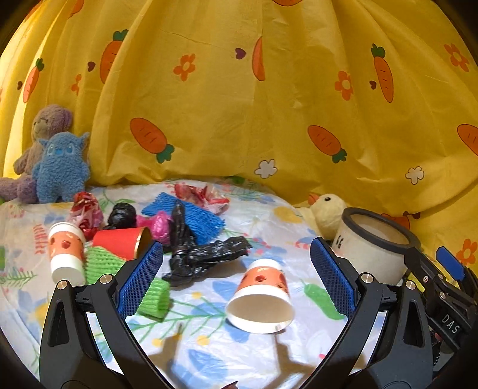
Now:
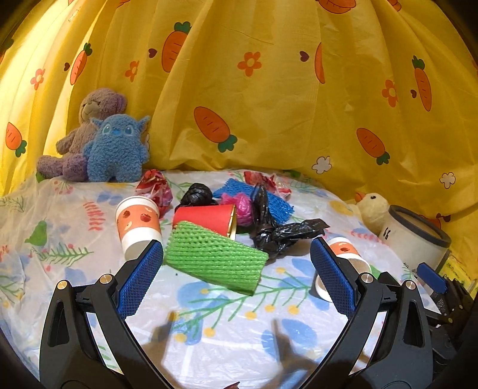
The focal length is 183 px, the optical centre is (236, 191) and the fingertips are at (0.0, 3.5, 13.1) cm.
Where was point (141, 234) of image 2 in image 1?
[61, 261]
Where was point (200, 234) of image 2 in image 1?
[107, 260]
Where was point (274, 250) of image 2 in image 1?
[186, 275]
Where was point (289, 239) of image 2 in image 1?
[205, 262]
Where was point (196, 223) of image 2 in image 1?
[107, 248]
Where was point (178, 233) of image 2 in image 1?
[90, 260]
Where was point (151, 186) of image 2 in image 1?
[81, 208]
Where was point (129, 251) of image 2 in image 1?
[54, 276]
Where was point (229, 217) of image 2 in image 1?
[136, 242]
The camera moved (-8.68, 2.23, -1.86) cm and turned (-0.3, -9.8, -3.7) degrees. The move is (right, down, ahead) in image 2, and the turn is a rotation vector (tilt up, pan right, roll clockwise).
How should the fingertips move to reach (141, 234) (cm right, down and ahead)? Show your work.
In image 1: (61, 261)
Lens distortion: too large to triangulate
Estimated depth ≈ 18.4 cm
Right of the camera ≈ -10.9 cm
Down from the camera ≈ 5.0 cm
Offset = (right, down, depth) - fingertips = (-10.9, 5.0, 18.4) - (0.0, 3.5, 13.1) = (-10.9, 1.5, 5.3) cm
Between the fingers? no
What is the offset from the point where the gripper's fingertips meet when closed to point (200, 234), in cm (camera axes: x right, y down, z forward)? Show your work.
In image 1: (107, 260)
Lens distortion: too large to triangulate
Estimated depth ≈ 20.8 cm
Right of the camera ≈ -4.2 cm
Down from the camera ≈ 5.1 cm
Offset = (right, down, depth) - fingertips = (-4.2, 5.1, 20.8) - (0.0, 3.5, 13.1) = (-4.2, 1.6, 7.7) cm
Between the fingers? no
